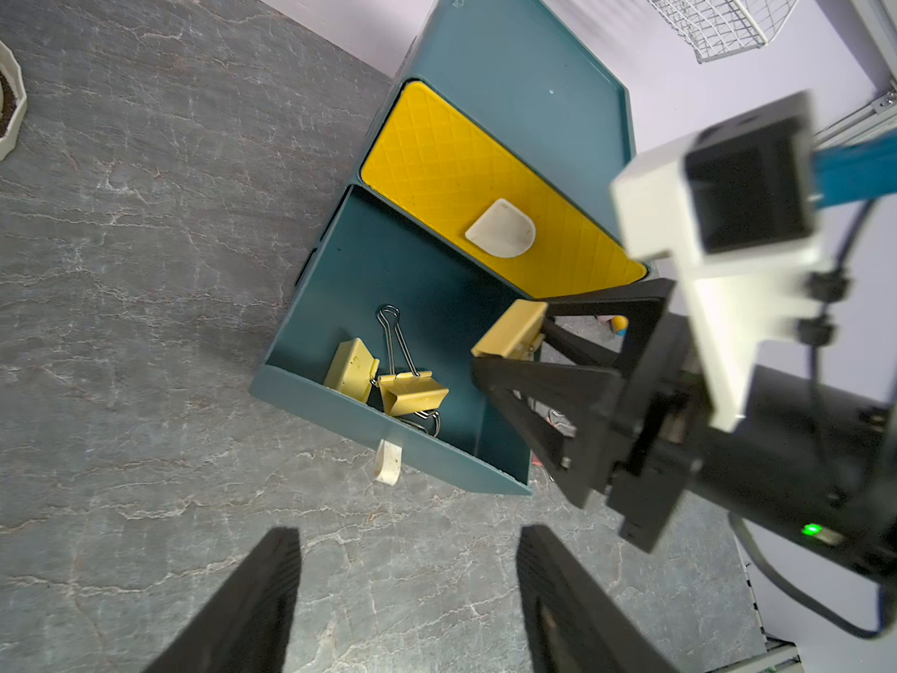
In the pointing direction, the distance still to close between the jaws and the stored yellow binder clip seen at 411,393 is 17 cm.
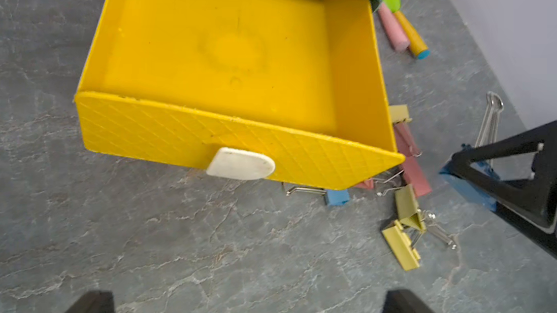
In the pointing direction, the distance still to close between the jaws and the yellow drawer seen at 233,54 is 19 cm.
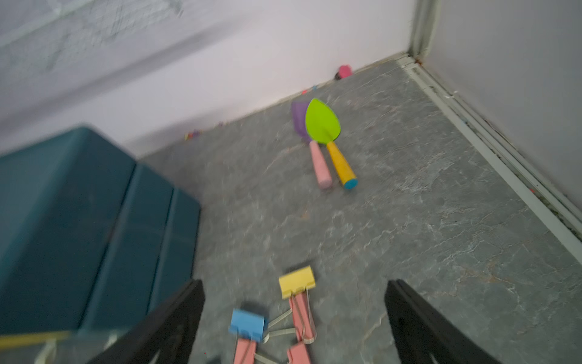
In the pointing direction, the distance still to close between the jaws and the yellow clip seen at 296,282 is 14 cm.
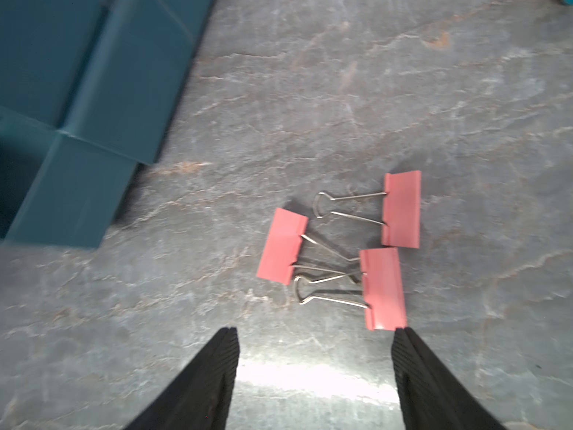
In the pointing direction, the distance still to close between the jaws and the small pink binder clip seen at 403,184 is 10 cm.
